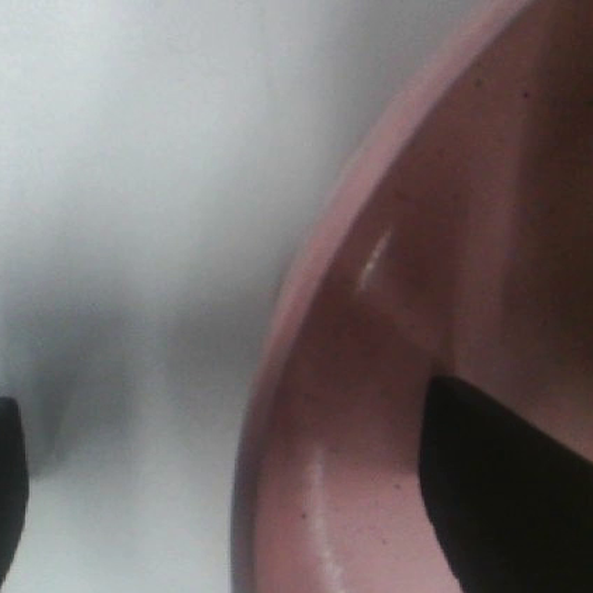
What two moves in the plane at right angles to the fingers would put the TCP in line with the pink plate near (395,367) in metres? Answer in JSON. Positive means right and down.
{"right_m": 0.026, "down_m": -0.018}

